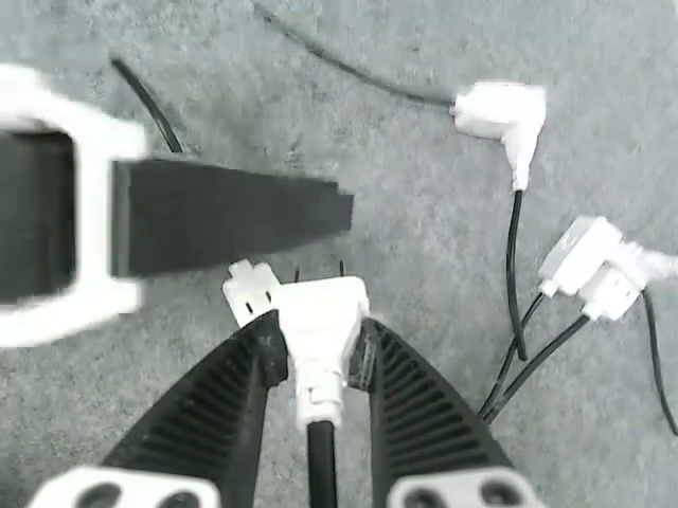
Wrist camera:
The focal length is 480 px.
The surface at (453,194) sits 302mm from the camera.
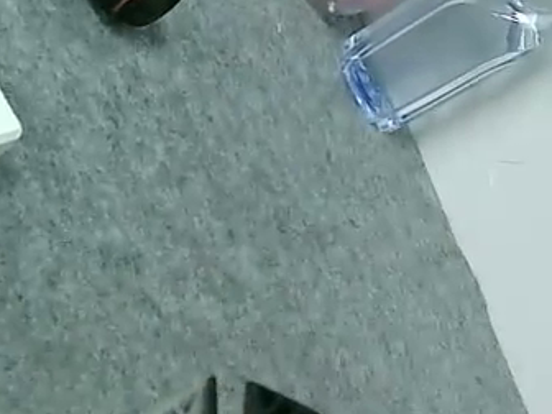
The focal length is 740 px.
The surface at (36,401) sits 200mm from the camera.
